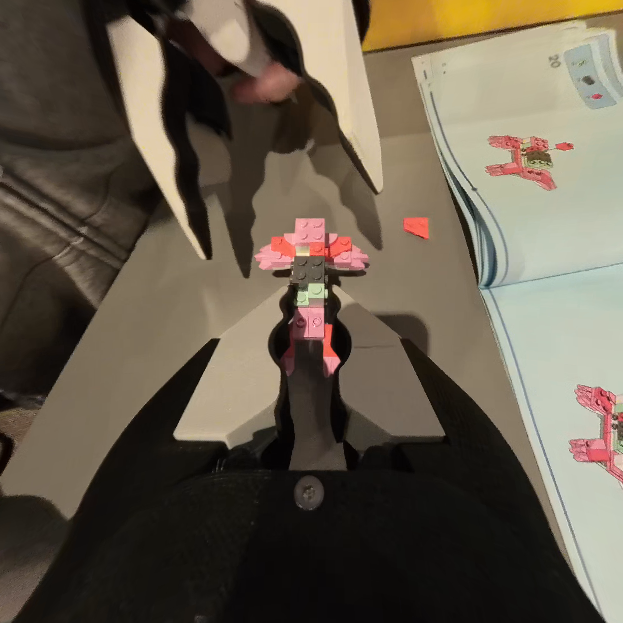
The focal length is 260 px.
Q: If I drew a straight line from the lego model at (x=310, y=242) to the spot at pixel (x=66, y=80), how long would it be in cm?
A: Approximately 15.5 cm.
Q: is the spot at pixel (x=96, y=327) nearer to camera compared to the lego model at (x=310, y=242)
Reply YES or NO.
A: NO.
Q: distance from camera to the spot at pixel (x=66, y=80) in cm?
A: Approximately 13.9 cm.
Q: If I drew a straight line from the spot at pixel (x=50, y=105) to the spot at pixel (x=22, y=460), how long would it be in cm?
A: Approximately 22.6 cm.
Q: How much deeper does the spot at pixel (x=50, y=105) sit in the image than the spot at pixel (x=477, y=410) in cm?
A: Approximately 6.9 cm.
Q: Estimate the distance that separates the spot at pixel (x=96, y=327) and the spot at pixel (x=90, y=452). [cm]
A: Approximately 8.6 cm.
